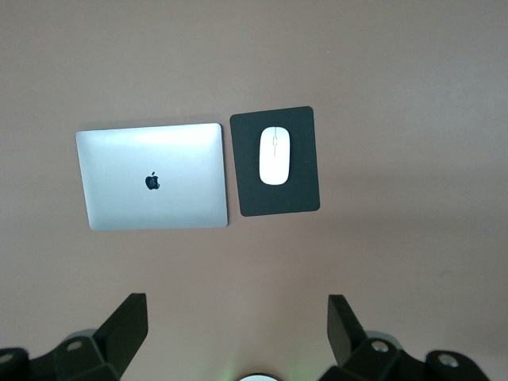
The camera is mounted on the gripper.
I'm about to grab the silver laptop. How wide is it? In cm, please. Number only.

20.9

width of the mouse? In cm, please. Number only.

5.7

What's the real length of the silver laptop, longest dimension? In cm, please. Number only.

30.1

how long is the mouse actually, not in the image
In cm, please. Number only.

11.2

